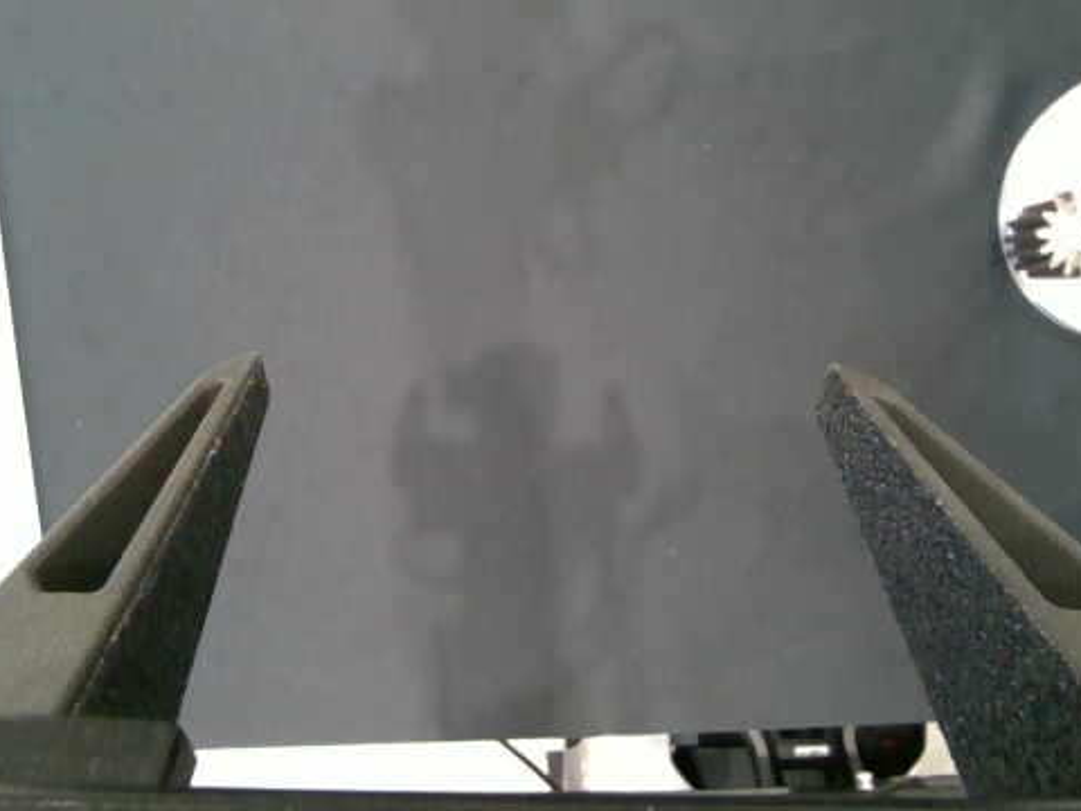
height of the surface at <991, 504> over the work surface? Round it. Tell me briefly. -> Relative to the work surface, the height of the surface at <991, 504> is 31 cm.
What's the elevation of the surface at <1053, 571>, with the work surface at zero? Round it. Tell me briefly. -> Relative to the work surface, the height of the surface at <1053, 571> is 32 cm.
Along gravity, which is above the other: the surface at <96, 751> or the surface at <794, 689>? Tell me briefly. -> Of the surface at <96, 751> and the surface at <794, 689>, the surface at <96, 751> is higher.
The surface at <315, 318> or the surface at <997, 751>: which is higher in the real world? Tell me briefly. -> The one that's higher is the surface at <997, 751>.
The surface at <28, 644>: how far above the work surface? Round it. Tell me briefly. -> Measured up from the work surface, the surface at <28, 644> is at 33 cm.
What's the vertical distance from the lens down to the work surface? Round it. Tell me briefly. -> The lens's height over the work surface is 40 cm.
